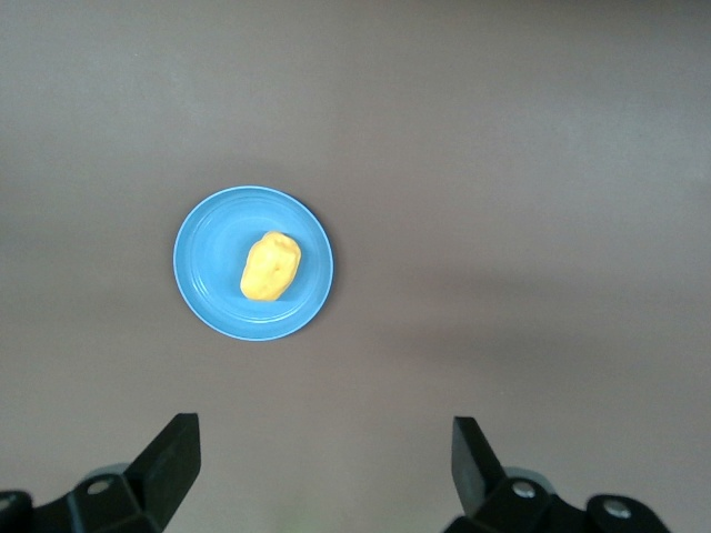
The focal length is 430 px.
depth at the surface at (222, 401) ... 60 cm
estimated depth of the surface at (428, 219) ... 55 cm
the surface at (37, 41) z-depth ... 50 cm
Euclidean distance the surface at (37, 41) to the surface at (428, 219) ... 51 cm
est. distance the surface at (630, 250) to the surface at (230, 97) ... 55 cm
